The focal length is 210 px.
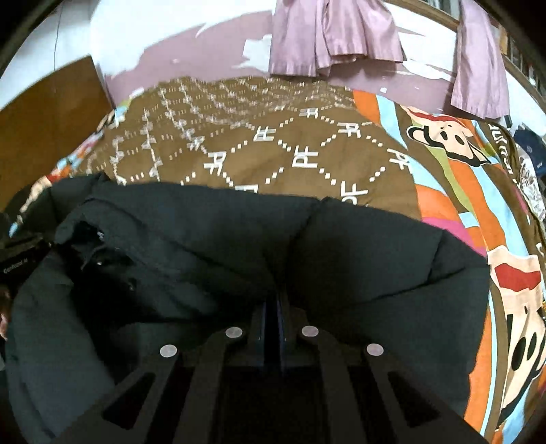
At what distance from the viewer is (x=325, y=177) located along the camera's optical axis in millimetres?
189

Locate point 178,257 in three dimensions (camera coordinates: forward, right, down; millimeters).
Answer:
(129, -59, 12)

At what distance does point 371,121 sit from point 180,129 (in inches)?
12.98

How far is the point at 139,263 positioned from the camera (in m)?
0.134

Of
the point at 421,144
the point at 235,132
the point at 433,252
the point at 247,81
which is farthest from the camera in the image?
the point at 247,81

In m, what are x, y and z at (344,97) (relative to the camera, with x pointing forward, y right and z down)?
(0.430, 0.195, -0.364)

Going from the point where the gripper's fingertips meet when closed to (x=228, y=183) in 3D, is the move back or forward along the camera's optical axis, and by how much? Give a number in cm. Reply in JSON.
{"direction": "forward", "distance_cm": 8.7}

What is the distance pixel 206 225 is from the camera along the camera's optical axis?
138 millimetres

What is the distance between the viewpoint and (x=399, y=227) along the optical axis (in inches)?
4.50

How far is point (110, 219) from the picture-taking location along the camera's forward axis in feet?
0.455

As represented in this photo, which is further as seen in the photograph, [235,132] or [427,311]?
[235,132]

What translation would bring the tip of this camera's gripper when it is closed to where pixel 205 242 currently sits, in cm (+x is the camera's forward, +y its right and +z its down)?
(0.3, -4.2, -3.4)

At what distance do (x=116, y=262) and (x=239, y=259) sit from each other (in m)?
0.106

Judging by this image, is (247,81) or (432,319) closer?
(432,319)

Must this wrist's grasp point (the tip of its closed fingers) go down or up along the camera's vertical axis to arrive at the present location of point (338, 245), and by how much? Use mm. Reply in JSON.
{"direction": "up", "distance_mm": 32}

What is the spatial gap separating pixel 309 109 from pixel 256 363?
30.6 centimetres

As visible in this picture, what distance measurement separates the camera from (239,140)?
246 millimetres

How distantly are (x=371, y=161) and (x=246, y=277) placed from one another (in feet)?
0.543

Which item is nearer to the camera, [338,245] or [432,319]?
[432,319]

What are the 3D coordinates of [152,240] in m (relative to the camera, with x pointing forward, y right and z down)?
(0.134, -0.084, 0.002)

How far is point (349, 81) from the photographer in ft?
1.961

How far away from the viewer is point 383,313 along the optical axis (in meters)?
0.091

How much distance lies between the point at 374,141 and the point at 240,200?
165mm

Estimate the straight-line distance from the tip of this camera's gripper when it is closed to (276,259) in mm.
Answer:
24

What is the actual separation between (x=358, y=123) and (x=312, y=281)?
217mm

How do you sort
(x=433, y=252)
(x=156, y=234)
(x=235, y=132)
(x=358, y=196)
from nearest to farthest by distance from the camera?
1. (x=433, y=252)
2. (x=156, y=234)
3. (x=358, y=196)
4. (x=235, y=132)

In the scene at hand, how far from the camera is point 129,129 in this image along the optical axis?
1.410ft
